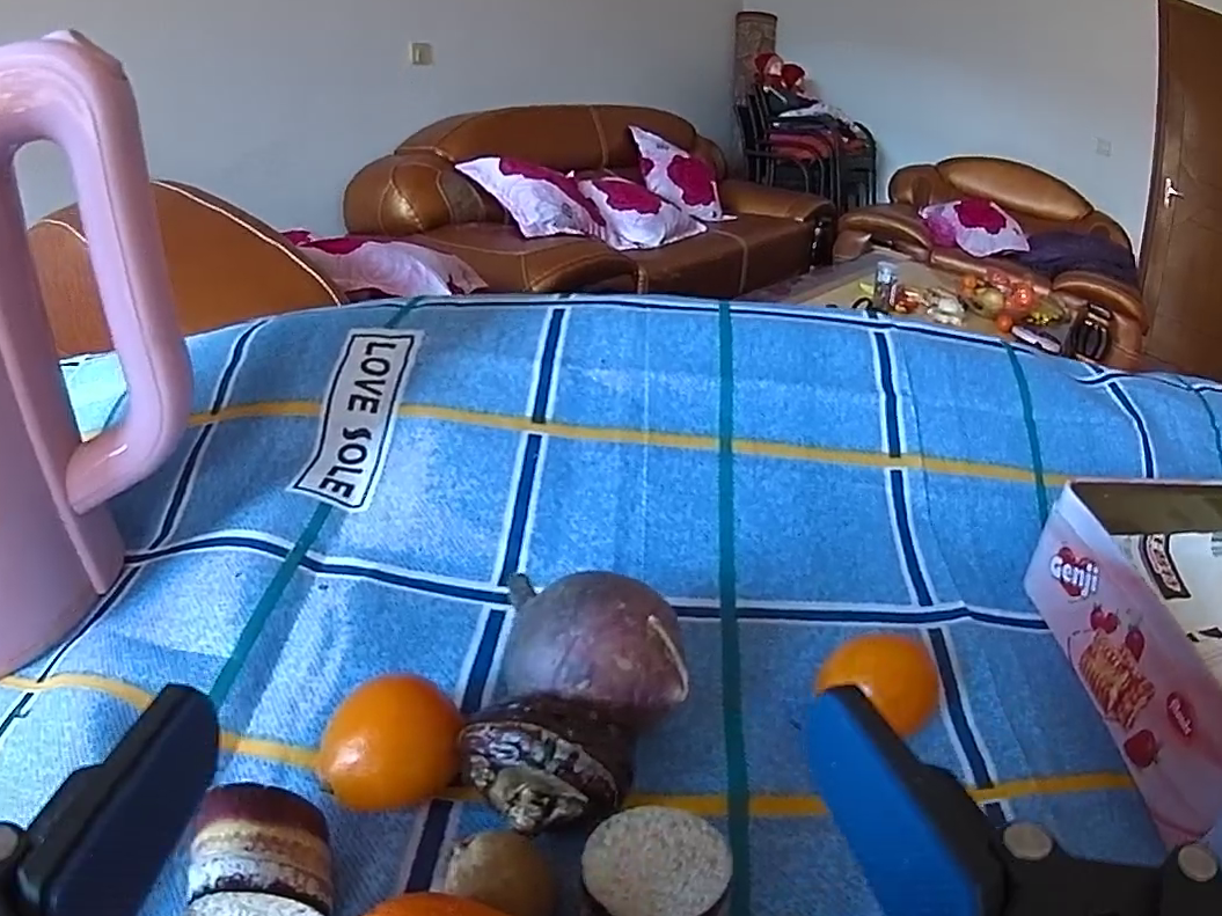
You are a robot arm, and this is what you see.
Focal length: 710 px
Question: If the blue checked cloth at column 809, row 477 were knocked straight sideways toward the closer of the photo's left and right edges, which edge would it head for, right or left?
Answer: right

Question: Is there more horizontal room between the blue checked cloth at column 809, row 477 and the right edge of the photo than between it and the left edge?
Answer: no

